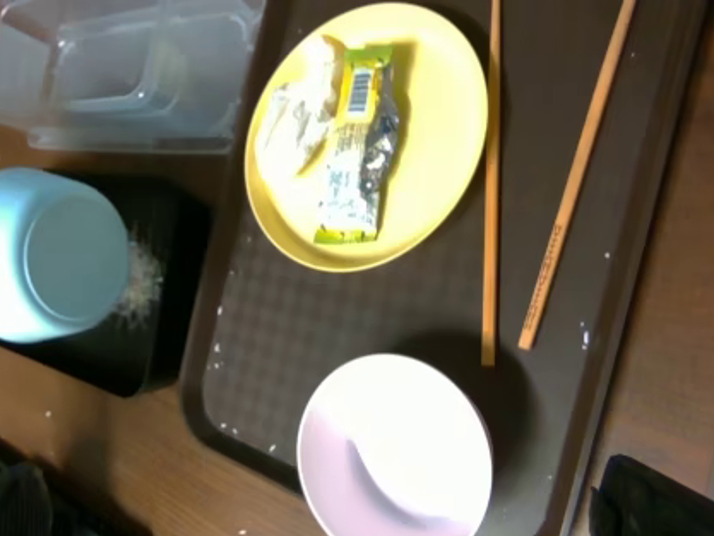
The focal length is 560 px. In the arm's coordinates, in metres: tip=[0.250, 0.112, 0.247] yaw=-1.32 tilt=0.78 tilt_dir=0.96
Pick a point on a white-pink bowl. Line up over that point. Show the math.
White-pink bowl: pixel (394, 447)
Spot straight below the gripper: (563, 422)
Error right in the image ≈ -0.099 m
Error up in the image ≈ -0.019 m
Image right, in the arm's axes = (cos(yaw), sin(yaw)) = (cos(-1.32), sin(-1.32)) = (0.248, -0.969)
Image up, in the arm's axes = (-sin(yaw), cos(yaw)) = (0.969, 0.248)
Move = error right * image right + error up * image up = -0.099 * (0.248, -0.969) + (-0.019) * (0.969, 0.248) = (-0.043, 0.091) m
Goal = tip + move = (0.250, 0.112) + (-0.043, 0.091) = (0.207, 0.203) m
Distance to move = sqrt((-0.043)^2 + 0.091^2) = 0.101 m
Lined up already (within 0.02 m)? 0.101 >= 0.02, so no
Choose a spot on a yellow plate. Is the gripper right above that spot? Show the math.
Yellow plate: pixel (440, 88)
Spot straight below the gripper: (563, 422)
Error right in the image ≈ -0.059 m
Error up in the image ≈ 0.207 m
Image right, in the arm's axes = (cos(yaw), sin(yaw)) = (cos(-1.32), sin(-1.32)) = (0.248, -0.969)
Image up, in the arm's axes = (-sin(yaw), cos(yaw)) = (0.969, 0.248)
Move = error right * image right + error up * image up = -0.059 * (0.248, -0.969) + 0.207 * (0.969, 0.248) = (0.186, 0.109) m
Goal = tip + move = (0.250, 0.112) + (0.186, 0.109) = (0.436, 0.221) m
Distance to move = sqrt(0.186^2 + 0.109^2) = 0.216 m
Lined up (within 0.02 m)? 0.216 >= 0.02, so no
